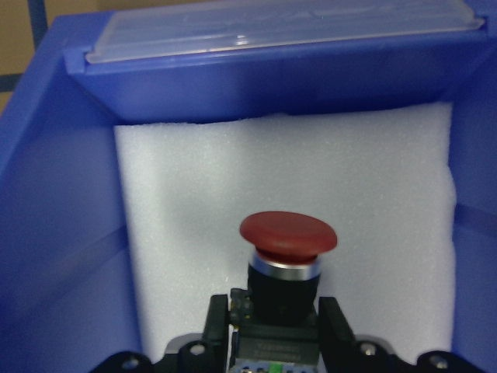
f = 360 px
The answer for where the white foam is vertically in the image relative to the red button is up.
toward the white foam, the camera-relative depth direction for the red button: farther
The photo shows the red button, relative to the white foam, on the left.
